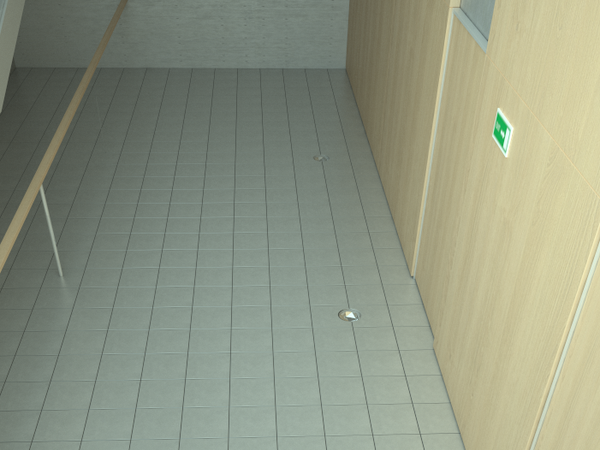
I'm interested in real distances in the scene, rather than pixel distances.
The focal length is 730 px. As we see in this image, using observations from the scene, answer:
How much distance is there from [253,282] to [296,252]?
654 mm

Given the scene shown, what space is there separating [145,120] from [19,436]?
5824mm

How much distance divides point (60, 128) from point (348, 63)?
540 cm

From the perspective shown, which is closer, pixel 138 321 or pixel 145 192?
pixel 138 321

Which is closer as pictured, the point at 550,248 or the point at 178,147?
the point at 550,248

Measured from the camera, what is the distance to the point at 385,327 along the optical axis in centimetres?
589

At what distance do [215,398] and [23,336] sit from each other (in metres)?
1.70

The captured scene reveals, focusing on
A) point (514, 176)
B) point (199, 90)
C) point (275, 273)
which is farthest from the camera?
point (199, 90)

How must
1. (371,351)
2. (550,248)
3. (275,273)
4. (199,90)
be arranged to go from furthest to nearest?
(199,90) → (275,273) → (371,351) → (550,248)

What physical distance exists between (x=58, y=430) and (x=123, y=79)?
24.0ft

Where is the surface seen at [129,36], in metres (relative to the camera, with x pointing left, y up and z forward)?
(2.37, 2.47, 11.53)

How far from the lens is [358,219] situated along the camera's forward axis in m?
7.58

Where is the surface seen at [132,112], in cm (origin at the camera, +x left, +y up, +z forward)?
(211, 132, 1010)

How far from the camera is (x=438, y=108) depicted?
235 inches

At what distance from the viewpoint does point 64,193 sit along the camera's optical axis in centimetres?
796

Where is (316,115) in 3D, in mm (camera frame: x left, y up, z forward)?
(-203, 1284, 10128)

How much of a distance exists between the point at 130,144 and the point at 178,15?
116 inches

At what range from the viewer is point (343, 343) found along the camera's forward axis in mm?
5672

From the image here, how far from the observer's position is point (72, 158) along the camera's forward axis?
8.76m

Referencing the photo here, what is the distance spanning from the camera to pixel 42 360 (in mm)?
5393

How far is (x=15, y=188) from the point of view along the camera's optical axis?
8044mm

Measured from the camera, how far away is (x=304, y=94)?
35.6ft

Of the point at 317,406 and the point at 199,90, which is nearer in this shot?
the point at 317,406
